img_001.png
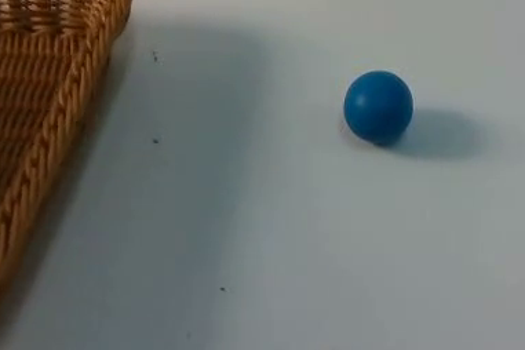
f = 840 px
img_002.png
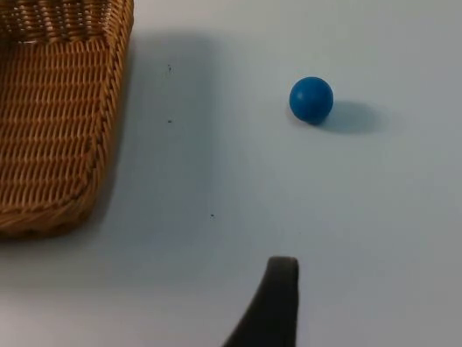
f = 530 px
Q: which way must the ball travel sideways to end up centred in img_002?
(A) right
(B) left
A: B
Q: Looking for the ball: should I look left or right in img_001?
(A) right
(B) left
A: A
